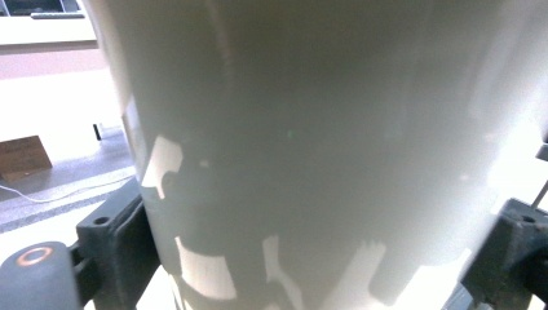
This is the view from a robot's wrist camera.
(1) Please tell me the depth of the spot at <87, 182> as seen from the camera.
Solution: 1.8 meters.
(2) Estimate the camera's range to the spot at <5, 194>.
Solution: 1.7 meters.
